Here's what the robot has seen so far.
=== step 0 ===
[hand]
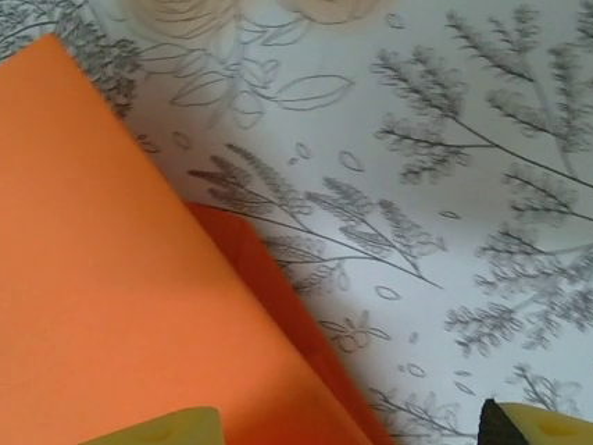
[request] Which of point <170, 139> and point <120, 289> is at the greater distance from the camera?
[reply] point <170, 139>
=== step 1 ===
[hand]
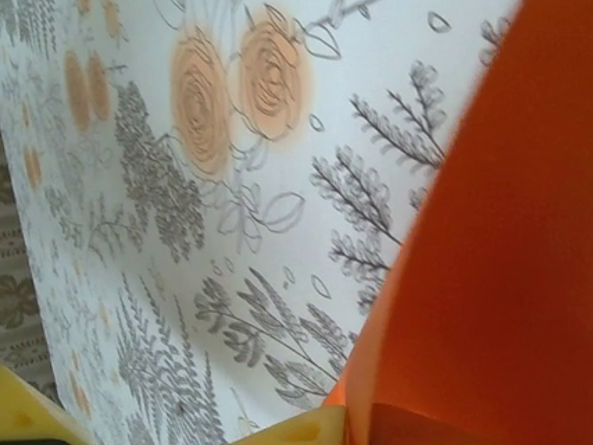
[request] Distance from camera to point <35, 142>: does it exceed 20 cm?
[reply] yes
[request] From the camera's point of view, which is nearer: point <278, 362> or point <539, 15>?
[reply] point <539, 15>
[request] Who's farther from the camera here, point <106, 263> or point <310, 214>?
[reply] point <106, 263>
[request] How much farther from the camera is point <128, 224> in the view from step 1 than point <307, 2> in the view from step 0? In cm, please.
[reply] 11.1 cm
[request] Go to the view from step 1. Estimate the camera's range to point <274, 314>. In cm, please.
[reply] 14.6 cm
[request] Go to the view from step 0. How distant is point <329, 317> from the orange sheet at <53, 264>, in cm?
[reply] 7.1 cm
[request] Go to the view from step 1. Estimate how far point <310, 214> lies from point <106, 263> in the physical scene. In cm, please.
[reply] 21.1 cm
